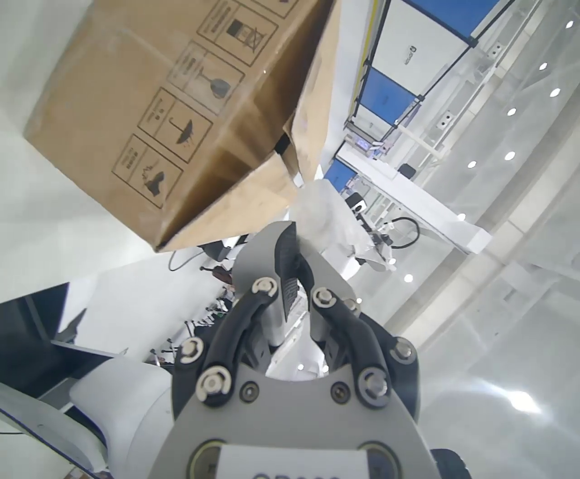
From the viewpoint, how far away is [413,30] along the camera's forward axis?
2.20 m

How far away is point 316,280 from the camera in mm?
100

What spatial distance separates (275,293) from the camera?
8.9 cm

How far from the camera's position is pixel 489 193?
4709mm

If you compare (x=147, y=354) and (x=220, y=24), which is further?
(x=147, y=354)

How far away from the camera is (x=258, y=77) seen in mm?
142

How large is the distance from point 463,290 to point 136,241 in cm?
616.7

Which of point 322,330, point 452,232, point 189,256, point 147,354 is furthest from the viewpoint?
point 452,232

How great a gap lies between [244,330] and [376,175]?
5957mm

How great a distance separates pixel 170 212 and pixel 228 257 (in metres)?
2.27

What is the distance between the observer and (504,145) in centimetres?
449.7

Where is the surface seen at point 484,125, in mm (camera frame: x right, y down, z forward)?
(4365, -2636, 4702)

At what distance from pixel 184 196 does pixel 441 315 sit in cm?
631.7

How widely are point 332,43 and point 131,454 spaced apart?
0.73 metres

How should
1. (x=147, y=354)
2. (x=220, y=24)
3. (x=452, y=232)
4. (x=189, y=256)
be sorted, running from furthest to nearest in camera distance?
(x=452, y=232), (x=147, y=354), (x=189, y=256), (x=220, y=24)

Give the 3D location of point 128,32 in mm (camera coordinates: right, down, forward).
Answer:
(-125, -154, 145)

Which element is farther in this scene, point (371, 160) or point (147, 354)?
point (371, 160)

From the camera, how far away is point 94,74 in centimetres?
15.0

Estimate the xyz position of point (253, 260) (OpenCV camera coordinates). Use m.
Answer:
(-0.020, 0.010, 0.107)

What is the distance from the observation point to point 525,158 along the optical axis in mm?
4229

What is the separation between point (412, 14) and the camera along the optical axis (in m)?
2.05

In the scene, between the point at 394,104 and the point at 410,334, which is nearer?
the point at 394,104

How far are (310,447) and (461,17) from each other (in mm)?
3124
